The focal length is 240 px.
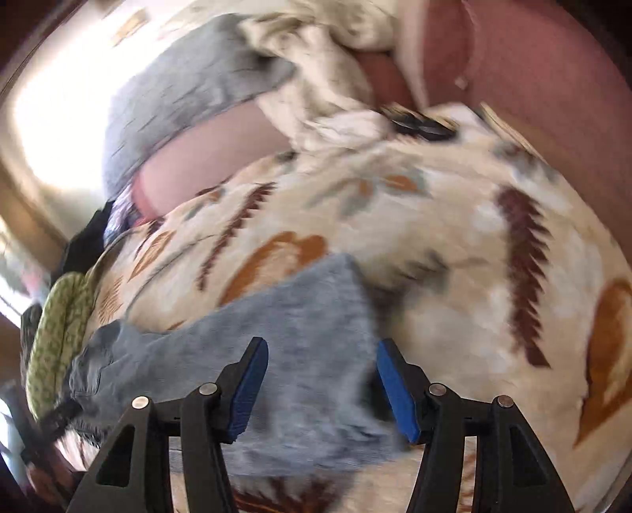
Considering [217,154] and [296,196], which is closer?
[296,196]

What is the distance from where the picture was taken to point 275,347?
0.607ft

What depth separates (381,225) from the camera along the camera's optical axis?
0.251 metres

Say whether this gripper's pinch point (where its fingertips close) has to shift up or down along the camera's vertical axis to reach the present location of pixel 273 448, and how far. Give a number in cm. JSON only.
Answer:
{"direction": "down", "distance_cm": 8.4}

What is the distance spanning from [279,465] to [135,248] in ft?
2.245

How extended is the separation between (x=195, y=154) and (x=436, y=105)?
0.583 meters

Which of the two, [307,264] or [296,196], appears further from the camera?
[296,196]

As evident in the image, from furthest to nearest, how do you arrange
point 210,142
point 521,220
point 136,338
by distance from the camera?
1. point 210,142
2. point 136,338
3. point 521,220

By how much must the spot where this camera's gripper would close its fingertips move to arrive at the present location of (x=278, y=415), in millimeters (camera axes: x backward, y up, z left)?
(-24, -63, 31)

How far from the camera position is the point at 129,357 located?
0.812 ft

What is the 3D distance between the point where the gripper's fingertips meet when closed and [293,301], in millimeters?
70

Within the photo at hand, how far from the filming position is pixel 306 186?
1.166 feet

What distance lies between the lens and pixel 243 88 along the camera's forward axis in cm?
36.8

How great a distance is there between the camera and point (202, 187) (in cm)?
52.9

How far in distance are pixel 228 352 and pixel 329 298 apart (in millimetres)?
108

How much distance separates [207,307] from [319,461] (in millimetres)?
230

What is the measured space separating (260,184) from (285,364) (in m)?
0.356

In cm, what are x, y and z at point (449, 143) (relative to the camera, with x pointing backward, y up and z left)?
(-28.5, 20.2, -19.4)

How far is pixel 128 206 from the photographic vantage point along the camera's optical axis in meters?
0.578

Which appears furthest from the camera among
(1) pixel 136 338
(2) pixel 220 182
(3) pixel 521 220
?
(2) pixel 220 182

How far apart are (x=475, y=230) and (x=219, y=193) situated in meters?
0.488

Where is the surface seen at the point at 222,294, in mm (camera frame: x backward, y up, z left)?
(-289, -21, 123)

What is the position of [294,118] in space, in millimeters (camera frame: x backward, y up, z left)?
(-408, 317, 52)

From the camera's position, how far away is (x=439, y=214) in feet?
0.752

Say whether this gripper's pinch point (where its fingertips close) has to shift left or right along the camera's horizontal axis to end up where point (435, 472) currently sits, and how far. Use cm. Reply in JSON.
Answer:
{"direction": "right", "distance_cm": 2.7}

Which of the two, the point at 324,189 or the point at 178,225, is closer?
the point at 324,189

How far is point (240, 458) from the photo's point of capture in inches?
5.50
